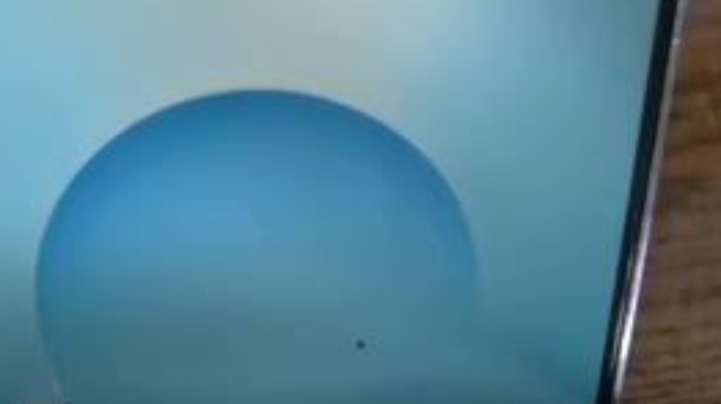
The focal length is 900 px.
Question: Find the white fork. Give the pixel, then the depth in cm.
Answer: Not in view

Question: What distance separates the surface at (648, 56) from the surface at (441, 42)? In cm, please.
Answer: 1.9 cm

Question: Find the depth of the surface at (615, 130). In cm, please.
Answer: 8.3 cm

